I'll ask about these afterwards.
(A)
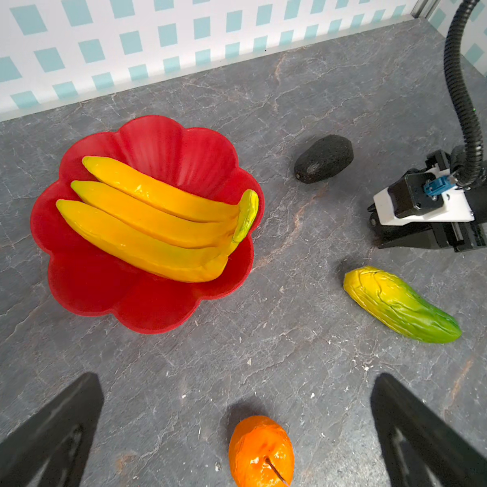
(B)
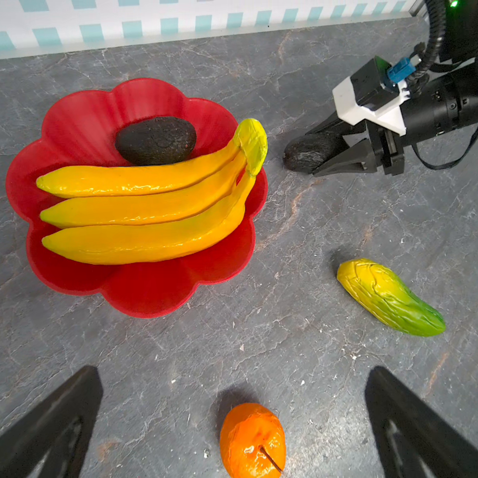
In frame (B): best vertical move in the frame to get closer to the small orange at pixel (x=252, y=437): down
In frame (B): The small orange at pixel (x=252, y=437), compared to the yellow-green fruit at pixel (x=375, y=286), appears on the left side in the image.
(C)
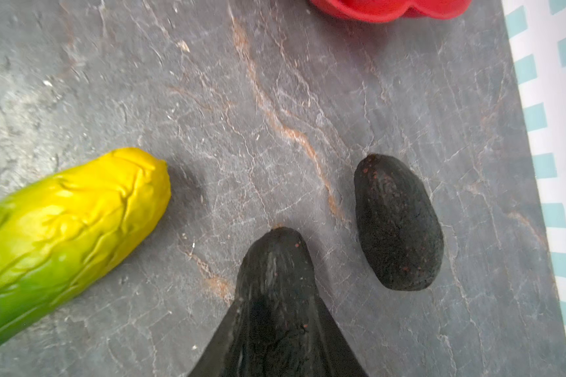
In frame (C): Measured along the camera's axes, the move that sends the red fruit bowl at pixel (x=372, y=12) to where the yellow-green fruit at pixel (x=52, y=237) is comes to 5.7 in left, 4.8 in down and 2.3 in back.
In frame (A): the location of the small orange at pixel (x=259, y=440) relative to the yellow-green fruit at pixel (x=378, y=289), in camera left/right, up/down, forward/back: 5.5 in left, 4.6 in down and 2.4 in back
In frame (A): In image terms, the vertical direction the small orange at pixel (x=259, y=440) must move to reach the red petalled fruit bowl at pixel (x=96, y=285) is up.
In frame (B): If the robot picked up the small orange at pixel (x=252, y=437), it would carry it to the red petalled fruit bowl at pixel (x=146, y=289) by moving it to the left in the frame.
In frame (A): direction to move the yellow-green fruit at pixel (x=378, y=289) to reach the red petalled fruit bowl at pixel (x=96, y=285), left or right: left
